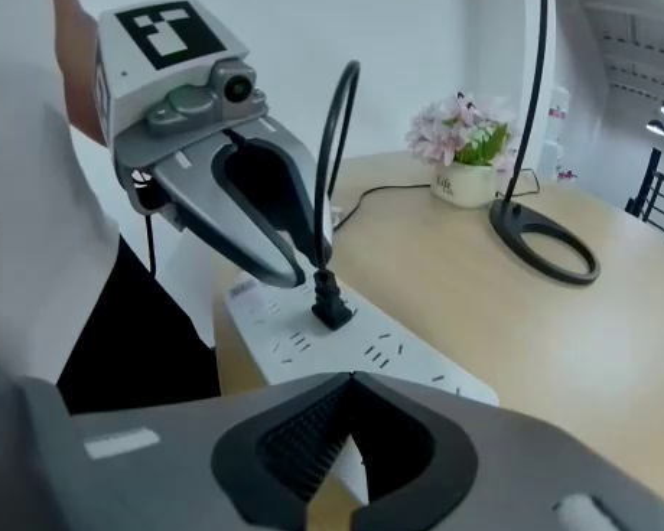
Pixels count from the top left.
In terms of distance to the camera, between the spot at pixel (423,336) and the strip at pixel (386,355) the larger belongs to the spot at pixel (423,336).
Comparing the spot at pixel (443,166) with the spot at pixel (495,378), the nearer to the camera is the spot at pixel (495,378).
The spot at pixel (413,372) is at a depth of eleven centimetres.
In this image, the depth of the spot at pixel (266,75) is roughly fifty-one centimetres.
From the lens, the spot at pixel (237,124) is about twelve centimetres away.
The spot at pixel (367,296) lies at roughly twenty-one centimetres from the camera.
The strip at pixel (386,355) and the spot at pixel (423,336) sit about six centimetres from each other.
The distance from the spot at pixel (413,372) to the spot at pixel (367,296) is ten centimetres.
